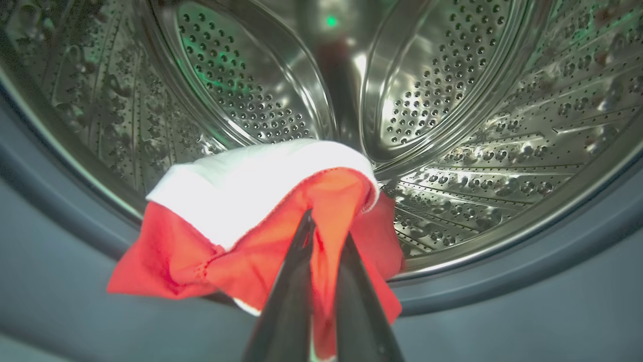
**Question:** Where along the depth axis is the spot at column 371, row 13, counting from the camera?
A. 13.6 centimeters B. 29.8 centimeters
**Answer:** B. 29.8 centimeters

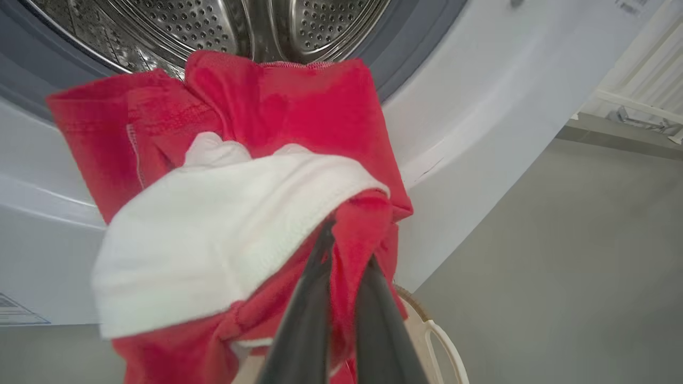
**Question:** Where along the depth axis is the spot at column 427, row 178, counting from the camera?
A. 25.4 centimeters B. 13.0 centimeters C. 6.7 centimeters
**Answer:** A. 25.4 centimeters

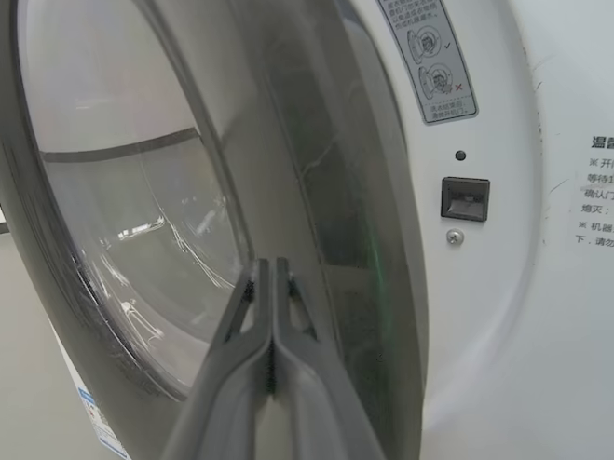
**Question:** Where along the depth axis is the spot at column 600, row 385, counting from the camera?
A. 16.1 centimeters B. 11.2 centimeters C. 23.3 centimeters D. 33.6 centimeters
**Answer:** C. 23.3 centimeters

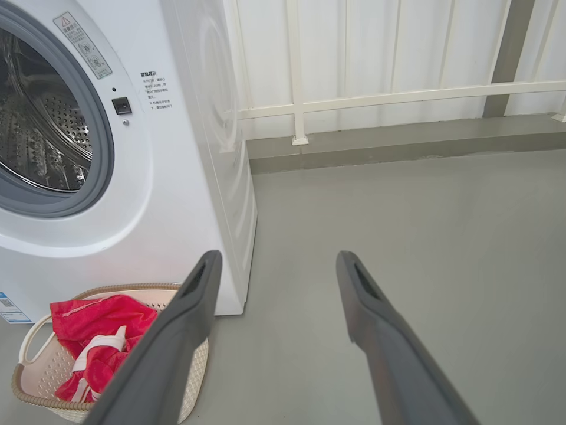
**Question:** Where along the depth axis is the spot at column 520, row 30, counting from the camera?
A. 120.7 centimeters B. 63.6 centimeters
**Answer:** A. 120.7 centimeters

